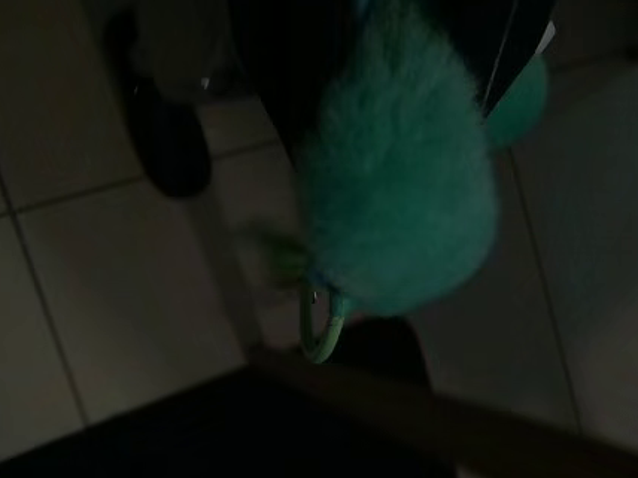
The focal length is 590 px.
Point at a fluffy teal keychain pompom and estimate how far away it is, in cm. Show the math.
Pixel: (398, 192)
Opposite edges: (369, 24), (415, 307)
Size in pixels = √((415 - 369)² + (307 - 24)²) = 287 px
Real size ≈ 3.8 cm
Distance = focal length · real size / size in pixels = 590 · 3.8 / 287 = 7.8 cm
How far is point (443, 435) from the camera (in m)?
0.397
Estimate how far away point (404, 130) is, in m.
0.071
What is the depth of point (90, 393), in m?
0.600
